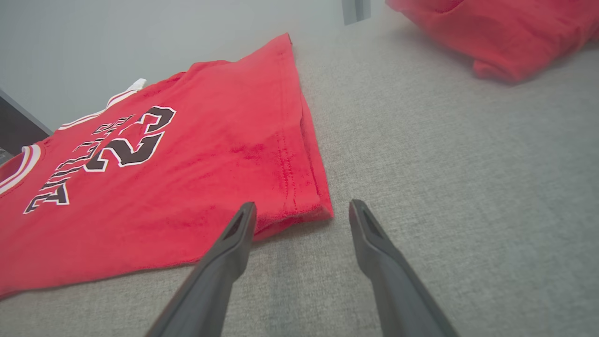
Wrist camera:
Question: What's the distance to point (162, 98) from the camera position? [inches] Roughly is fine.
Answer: 12

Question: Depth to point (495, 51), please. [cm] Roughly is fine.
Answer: 15

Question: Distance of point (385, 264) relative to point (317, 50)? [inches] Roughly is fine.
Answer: 11

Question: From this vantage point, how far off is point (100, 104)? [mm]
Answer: 656

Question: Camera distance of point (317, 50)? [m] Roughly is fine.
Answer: 0.27

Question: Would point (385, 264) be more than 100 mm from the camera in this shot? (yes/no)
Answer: No

